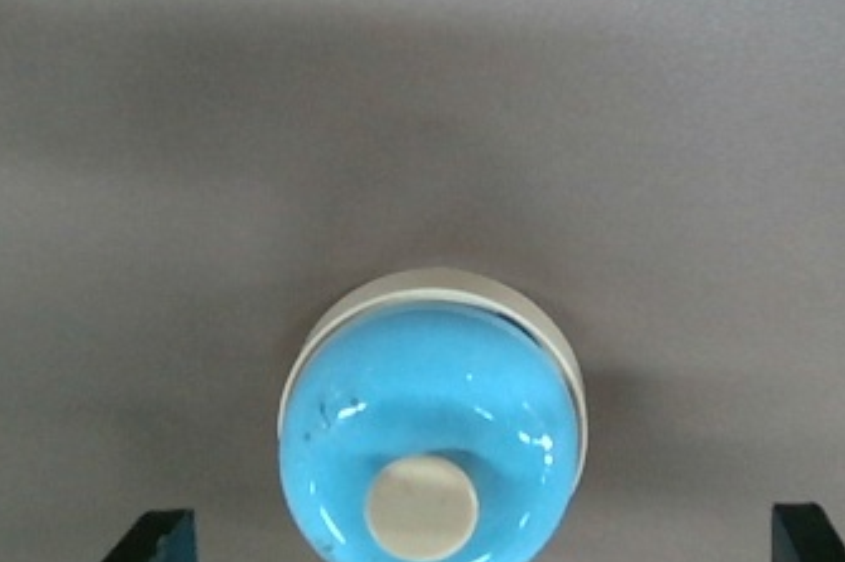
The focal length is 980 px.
The light-blue bell at (432,412) lies roughly 2cm from the fingertips.
